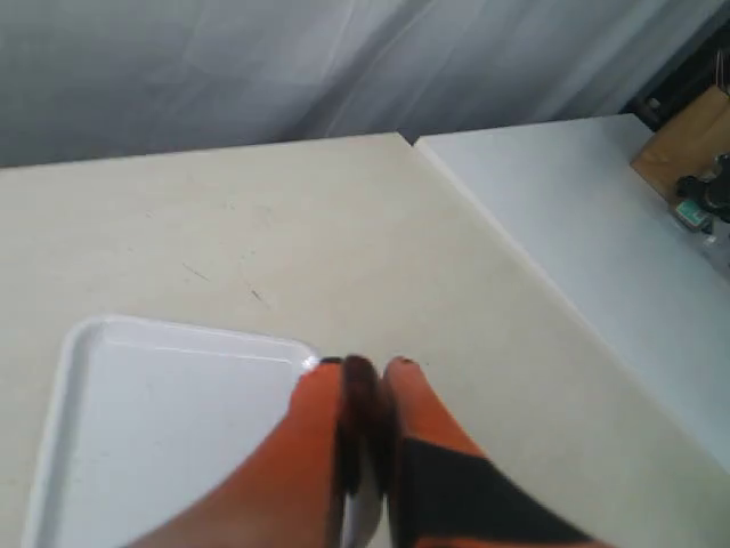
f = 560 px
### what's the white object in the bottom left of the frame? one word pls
Tray

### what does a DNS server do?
It translates domain names into IP addresses so computers can find each other.

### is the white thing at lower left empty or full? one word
Empty

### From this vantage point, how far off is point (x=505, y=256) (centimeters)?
77.9

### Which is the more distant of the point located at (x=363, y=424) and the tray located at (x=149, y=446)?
tray

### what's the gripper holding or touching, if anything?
Something dark, too blurry to identify

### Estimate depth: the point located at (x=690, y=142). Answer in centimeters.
116.5

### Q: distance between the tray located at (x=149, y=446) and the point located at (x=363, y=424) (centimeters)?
29.6

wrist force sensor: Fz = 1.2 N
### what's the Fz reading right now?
1.2 N

